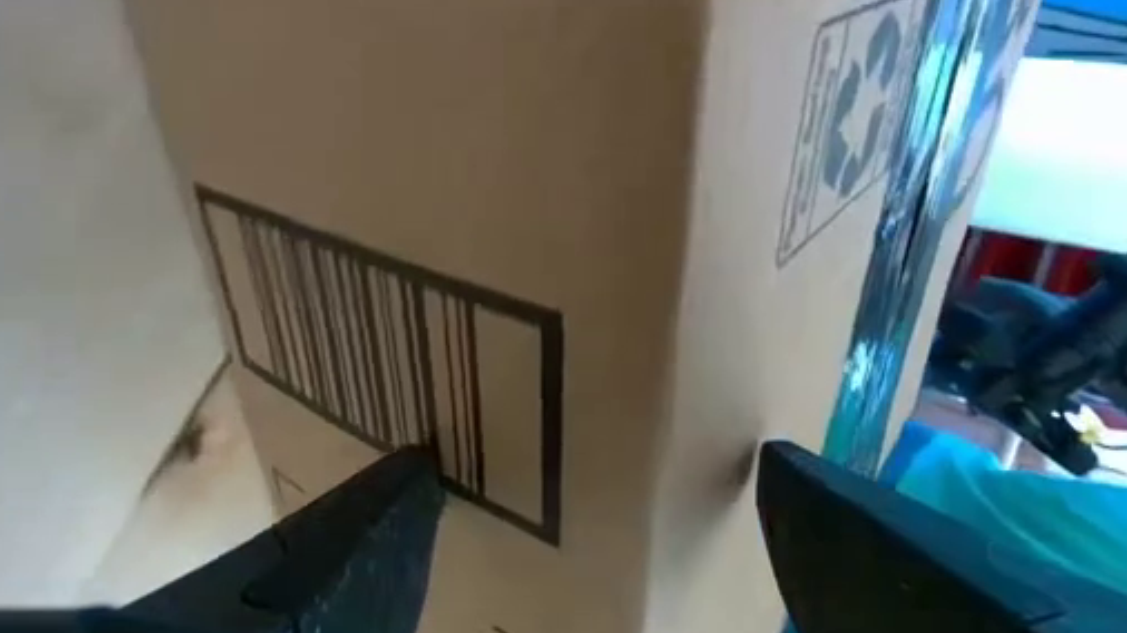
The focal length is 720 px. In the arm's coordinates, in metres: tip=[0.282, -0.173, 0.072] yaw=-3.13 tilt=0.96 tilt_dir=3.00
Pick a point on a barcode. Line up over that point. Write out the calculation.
Barcode: pixel (384, 371)
Spot straight below the gripper: (576, 468)
Error right in the picture ≈ -0.015 m
Error up in the picture ≈ 0.016 m
Picture right, in the arm's axes = (cos(yaw), sin(yaw)) = (cos(-3.13), sin(-3.13)) = (-1.000, -0.012)
Picture up, in the arm's axes = (-sin(yaw), cos(yaw)) = (0.012, -1.000)
Move = error right × picture right + error up × picture up = -0.015 × (-1.000, -0.012) + 0.016 × (0.012, -1.000) = (0.015, -0.016) m
Goal = tip + move = (0.282, -0.173) + (0.015, -0.016) = (0.297, -0.189) m
Length of the move = √(0.015² + (-0.016)²) = 0.022 m
Lined up before moving (within 0.02 m)? 0.022 ≥ 0.02, so no
